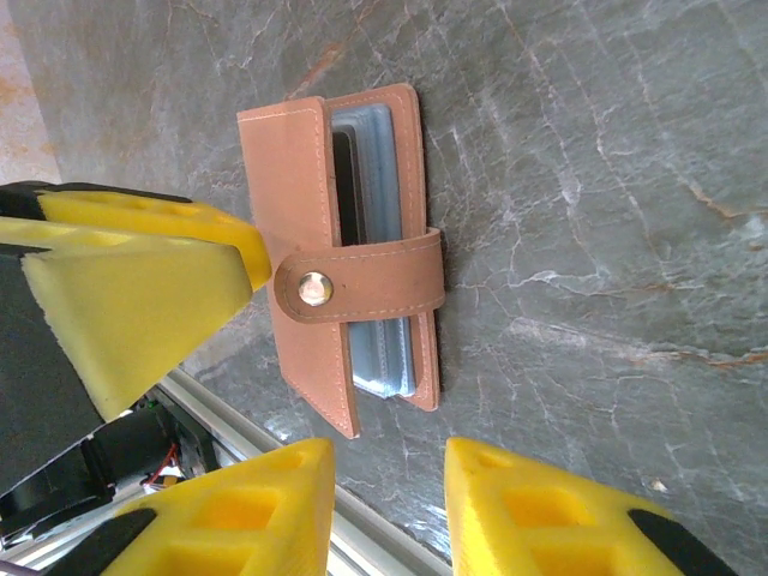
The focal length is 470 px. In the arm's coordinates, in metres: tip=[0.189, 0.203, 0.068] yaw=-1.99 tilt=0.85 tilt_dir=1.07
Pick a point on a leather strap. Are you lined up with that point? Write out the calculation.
Leather strap: at (385, 281)
Going straight down, the gripper lands at: (541, 363)
Error right in the image ~ -0.036 m
Error up in the image ~ 0.020 m
Image right, in the arm's axes = (cos(yaw), sin(yaw)) = (cos(-1.99), sin(-1.99)) = (-0.407, -0.913)
Image up, in the arm's axes = (-sin(yaw), cos(yaw)) = (0.913, -0.407)
Move = error right * image right + error up * image up = -0.036 * (-0.407, -0.913) + 0.020 * (0.913, -0.407) = (0.033, 0.025) m
Target = tip + move = (0.189, 0.203) + (0.033, 0.025) = (0.222, 0.228) m
Distance to move = sqrt(0.033**2 + 0.025**2) = 0.041 m
Lined up (within 0.02 m)? 0.041 >= 0.02, so no
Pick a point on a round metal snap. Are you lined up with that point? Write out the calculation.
Round metal snap: at (316, 288)
Going straight down, the gripper lands at: (541, 363)
Error right in the image ~ -0.048 m
Error up in the image ~ 0.018 m
Image right, in the arm's axes = (cos(yaw), sin(yaw)) = (cos(-1.99), sin(-1.99)) = (-0.407, -0.913)
Image up, in the arm's axes = (-sin(yaw), cos(yaw)) = (0.913, -0.407)
Move = error right * image right + error up * image up = -0.048 * (-0.407, -0.913) + 0.018 * (0.913, -0.407) = (0.036, 0.036) m
Target = tip + move = (0.189, 0.203) + (0.036, 0.036) = (0.225, 0.239) m
Distance to move = sqrt(0.036**2 + 0.036**2) = 0.051 m
Lined up (within 0.02 m)? 0.051 >= 0.02, so no
